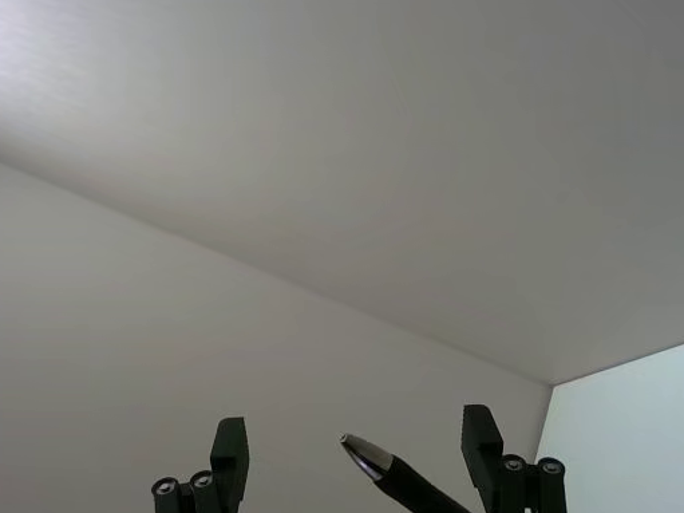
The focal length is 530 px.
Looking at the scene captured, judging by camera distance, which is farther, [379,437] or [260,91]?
[379,437]

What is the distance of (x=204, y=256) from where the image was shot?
928mm

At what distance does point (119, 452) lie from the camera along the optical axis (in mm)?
774

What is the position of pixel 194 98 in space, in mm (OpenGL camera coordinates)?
(-146, 157, -526)

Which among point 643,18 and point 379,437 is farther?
point 379,437

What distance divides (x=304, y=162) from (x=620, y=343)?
0.427m

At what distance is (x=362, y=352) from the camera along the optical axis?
2.884 feet

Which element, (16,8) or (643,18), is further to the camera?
(16,8)

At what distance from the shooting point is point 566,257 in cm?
49.9

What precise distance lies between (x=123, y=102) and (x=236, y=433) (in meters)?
0.534

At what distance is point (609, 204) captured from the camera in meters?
0.408

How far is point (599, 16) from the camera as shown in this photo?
285 mm

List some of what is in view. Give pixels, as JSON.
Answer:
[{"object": "pen", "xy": [411, 477]}]

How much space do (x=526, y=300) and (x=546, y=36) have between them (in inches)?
14.59

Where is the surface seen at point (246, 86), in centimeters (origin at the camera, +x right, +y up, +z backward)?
(-8.5, 15.2, -47.4)

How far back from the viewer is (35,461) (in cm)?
76.2

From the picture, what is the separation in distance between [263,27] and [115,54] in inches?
7.82

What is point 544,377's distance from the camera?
32.71 inches
